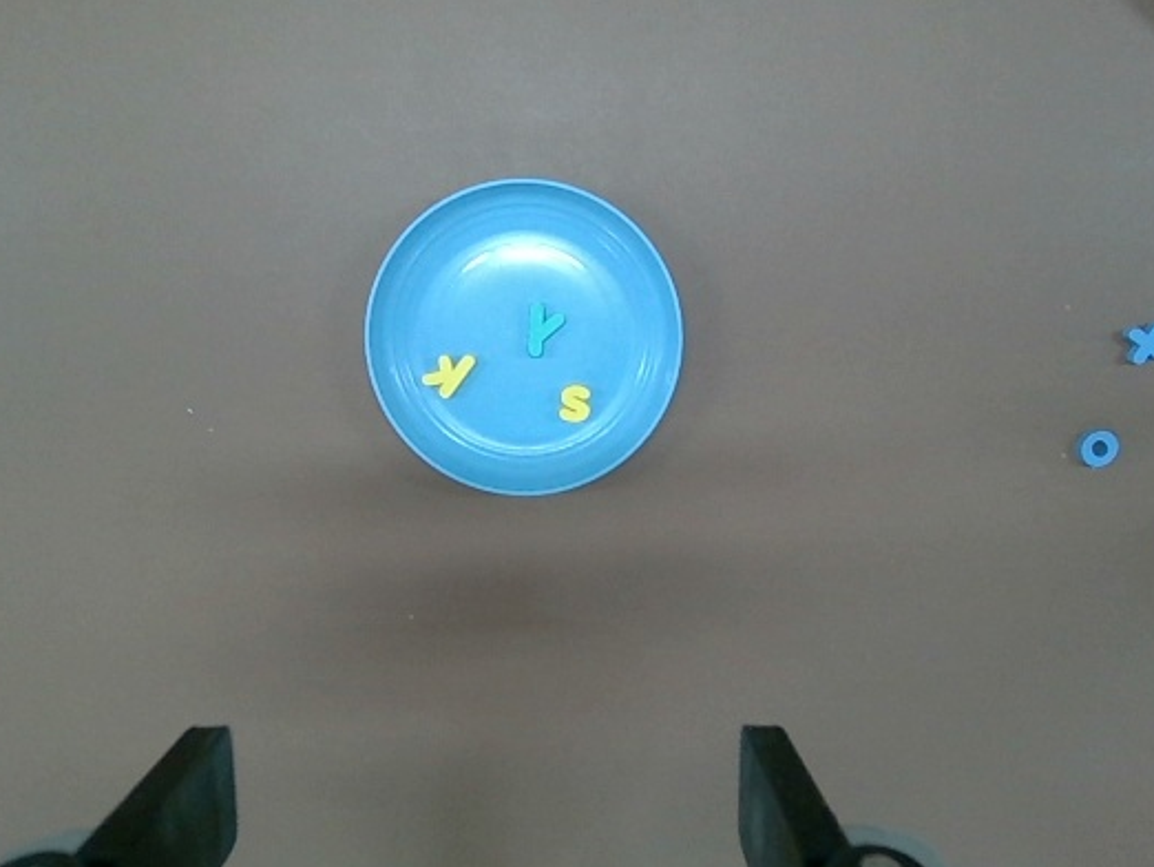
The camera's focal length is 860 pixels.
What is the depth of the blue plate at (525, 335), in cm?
53.7
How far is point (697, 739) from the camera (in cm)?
61.1
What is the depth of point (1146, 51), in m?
0.536
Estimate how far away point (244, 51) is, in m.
0.528
